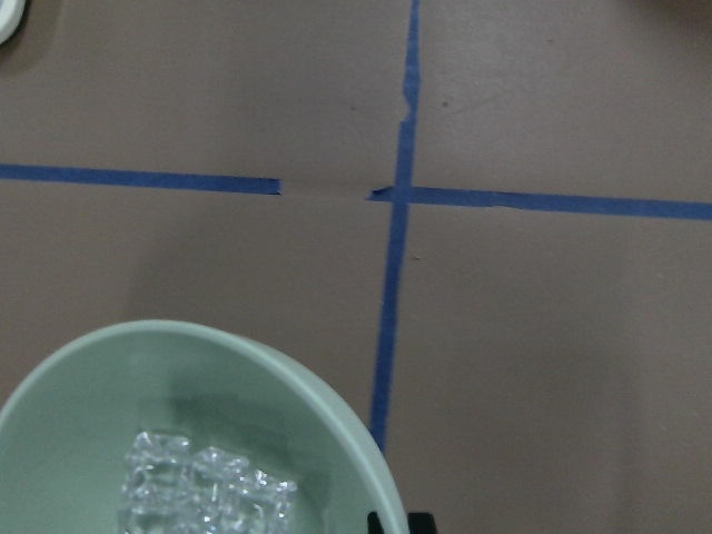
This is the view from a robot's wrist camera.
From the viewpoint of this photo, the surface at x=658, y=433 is eleven inches away.
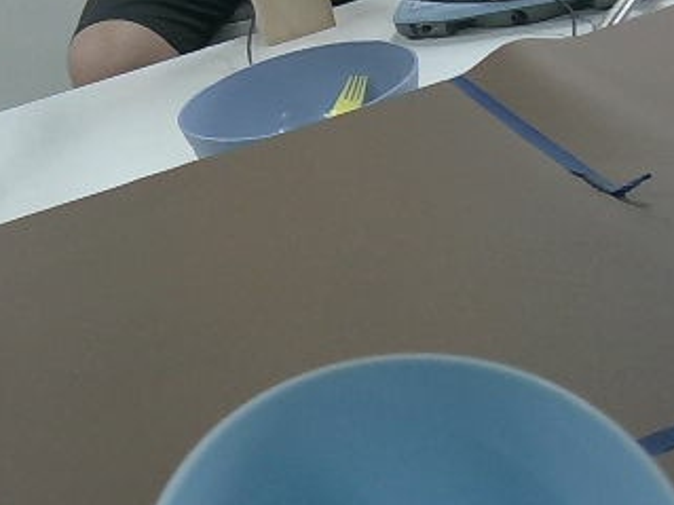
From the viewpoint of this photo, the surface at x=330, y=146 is twenty-five inches away.
